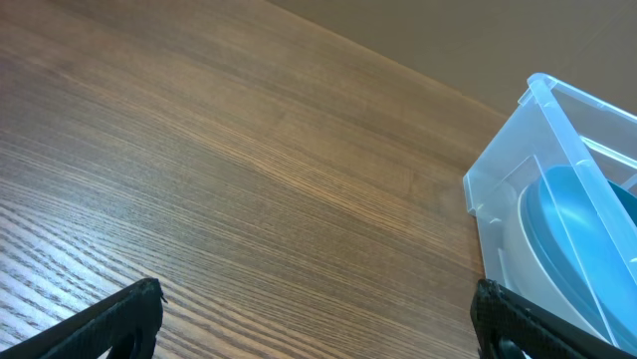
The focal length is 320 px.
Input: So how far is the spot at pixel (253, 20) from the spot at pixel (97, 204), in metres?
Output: ~0.382 metres
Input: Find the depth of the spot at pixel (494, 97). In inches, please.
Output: ~22.5 inches
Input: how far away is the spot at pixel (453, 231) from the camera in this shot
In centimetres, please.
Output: ~33.2 centimetres
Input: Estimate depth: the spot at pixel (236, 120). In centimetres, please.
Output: ~33.6 centimetres
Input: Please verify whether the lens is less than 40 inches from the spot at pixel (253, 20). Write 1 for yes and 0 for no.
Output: 1
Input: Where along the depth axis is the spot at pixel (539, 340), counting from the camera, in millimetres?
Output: ~67 millimetres
